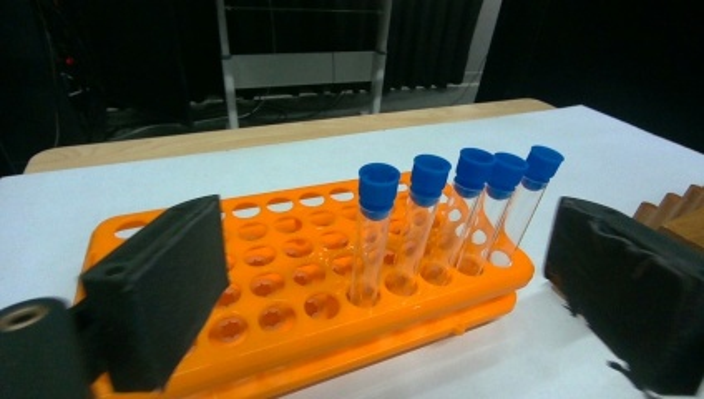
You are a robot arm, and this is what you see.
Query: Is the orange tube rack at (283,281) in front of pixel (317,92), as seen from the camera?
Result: yes
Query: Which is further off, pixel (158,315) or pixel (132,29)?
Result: pixel (132,29)
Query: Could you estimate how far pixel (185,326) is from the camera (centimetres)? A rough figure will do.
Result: about 7 cm
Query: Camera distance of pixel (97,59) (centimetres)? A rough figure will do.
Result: about 165 cm
